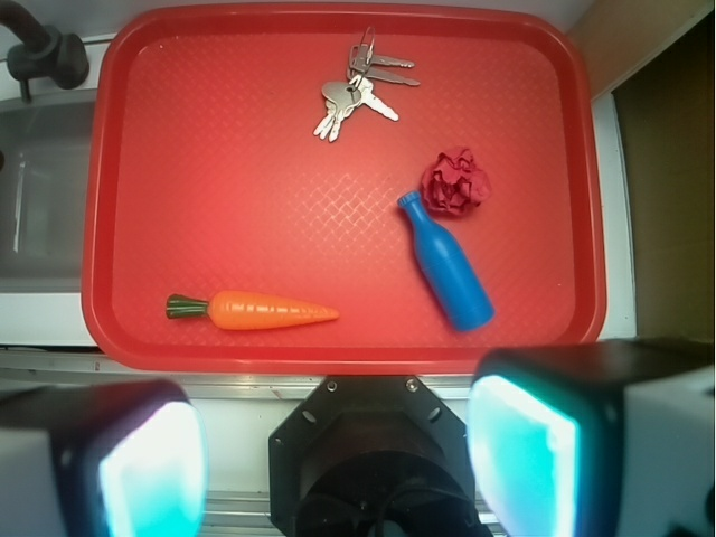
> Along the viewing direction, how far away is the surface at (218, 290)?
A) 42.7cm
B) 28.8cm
B
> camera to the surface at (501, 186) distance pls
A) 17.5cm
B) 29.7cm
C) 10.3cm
B
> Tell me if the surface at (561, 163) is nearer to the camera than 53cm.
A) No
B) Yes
B
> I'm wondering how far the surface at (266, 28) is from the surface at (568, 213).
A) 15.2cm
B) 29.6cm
B
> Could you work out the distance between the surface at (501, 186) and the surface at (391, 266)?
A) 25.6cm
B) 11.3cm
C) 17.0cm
B
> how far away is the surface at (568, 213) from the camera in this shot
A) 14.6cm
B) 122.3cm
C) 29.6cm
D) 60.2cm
C
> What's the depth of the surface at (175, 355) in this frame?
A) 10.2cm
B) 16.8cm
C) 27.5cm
C
